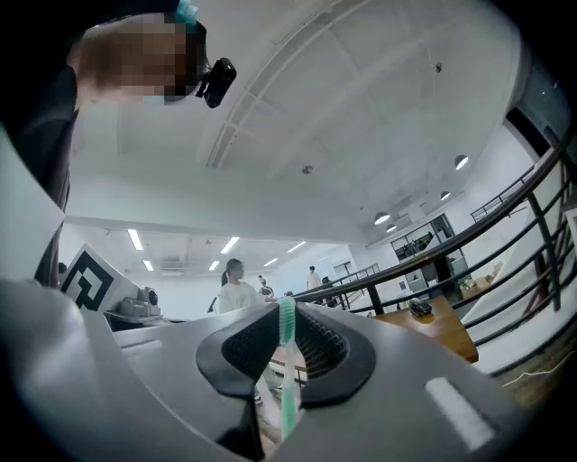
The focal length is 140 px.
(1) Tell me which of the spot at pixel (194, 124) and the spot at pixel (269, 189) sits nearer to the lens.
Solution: the spot at pixel (194, 124)
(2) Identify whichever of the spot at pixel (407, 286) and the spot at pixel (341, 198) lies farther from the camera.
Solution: the spot at pixel (407, 286)
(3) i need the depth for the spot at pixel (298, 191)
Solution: 355 cm
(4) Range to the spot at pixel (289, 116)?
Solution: 188 cm
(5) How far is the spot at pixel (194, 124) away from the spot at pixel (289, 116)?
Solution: 153 cm
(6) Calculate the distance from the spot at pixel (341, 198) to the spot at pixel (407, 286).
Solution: 575 cm
